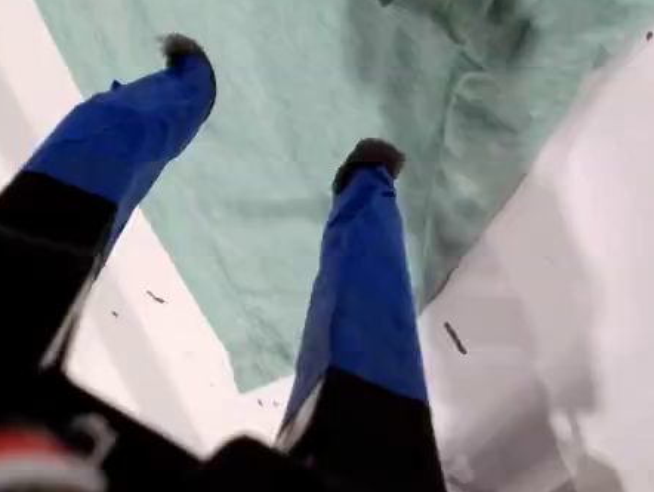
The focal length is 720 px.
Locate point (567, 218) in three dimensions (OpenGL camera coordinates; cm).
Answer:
(9.2, 1.1, -27.7)

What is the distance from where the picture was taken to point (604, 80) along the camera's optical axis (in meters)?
0.251

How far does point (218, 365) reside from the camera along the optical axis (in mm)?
373

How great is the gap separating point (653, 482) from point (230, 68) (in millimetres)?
248

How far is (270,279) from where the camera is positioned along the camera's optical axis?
339mm

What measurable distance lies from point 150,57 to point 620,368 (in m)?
0.236

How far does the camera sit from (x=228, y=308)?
356mm

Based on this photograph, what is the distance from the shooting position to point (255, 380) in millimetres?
368

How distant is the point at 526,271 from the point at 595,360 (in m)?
0.046

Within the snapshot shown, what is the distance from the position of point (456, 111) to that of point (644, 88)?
0.064 metres

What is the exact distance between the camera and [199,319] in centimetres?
36.6

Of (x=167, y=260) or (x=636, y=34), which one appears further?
(x=167, y=260)

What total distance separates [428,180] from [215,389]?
168 mm

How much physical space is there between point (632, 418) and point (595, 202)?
9.6cm

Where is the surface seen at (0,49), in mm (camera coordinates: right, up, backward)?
(-154, 93, -342)

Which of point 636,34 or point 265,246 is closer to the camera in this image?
point 636,34

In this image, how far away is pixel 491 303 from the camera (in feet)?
0.996

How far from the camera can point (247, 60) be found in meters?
0.296

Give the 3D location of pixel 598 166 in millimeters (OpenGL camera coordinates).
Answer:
(99, 29, -264)

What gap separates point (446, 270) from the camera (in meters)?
0.305
